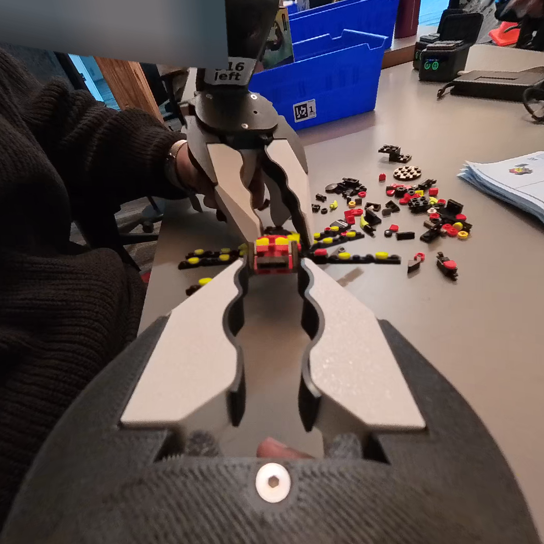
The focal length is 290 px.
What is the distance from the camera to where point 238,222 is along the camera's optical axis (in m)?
0.213

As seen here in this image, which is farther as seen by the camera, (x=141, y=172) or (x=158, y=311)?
(x=141, y=172)

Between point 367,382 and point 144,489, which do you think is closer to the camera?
point 144,489

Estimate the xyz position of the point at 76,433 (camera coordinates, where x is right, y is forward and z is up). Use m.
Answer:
(-0.042, 0.059, -0.035)

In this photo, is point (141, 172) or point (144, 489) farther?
point (141, 172)

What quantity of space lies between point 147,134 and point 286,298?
27.5 centimetres

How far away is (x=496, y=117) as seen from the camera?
423 mm

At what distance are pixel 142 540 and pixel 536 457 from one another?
0.625ft

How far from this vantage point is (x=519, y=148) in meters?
0.350

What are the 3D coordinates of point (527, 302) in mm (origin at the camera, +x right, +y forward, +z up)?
(183, 202, -23)

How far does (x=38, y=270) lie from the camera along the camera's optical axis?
22.3cm

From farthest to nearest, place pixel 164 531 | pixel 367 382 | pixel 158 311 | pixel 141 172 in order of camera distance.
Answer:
pixel 141 172
pixel 158 311
pixel 367 382
pixel 164 531

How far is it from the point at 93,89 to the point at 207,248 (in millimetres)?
3815

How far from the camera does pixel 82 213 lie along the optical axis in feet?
1.332

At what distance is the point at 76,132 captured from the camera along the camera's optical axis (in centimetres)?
34.4

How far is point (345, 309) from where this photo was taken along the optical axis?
0.319ft

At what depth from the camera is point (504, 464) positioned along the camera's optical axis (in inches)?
2.13

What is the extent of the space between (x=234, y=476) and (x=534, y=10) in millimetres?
2123

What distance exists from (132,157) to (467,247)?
377mm

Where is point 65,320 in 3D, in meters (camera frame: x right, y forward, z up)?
(-0.152, 0.209, -0.037)

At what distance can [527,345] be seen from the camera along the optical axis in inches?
7.11

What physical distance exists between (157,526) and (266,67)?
0.653 metres

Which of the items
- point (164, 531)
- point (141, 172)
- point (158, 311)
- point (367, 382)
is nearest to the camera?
point (164, 531)
